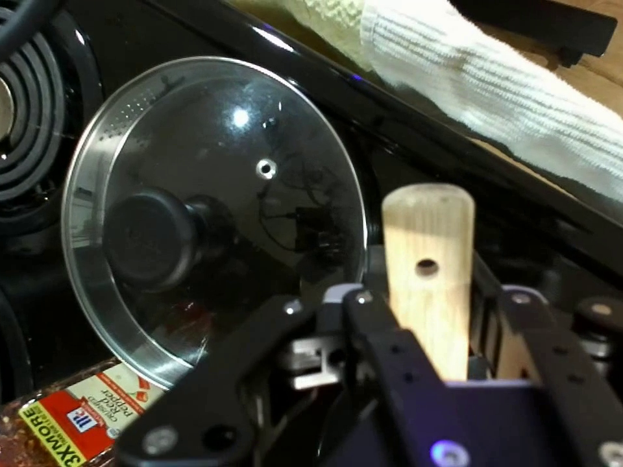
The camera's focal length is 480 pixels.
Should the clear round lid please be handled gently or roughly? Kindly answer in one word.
Gently
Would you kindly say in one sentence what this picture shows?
The picture shows a gripper holding a wooden utensil over a black stove, next to a clear lid, a seasoning packet and a white cloth.
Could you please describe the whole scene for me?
A black robotic gripper is holding a light wooden handle with a hole near its end, above a black stovetop. A round glass lid with a metal rim and a black knob sits beside it, with a coil burner at the upper left. A packet of crushed red pepper lies at the lower left, and a white ribbed cloth is at the upper right.
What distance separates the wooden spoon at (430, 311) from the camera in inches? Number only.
6.0
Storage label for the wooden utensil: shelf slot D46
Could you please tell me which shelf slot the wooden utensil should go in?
The wooden utensil should go in shelf slot D46.
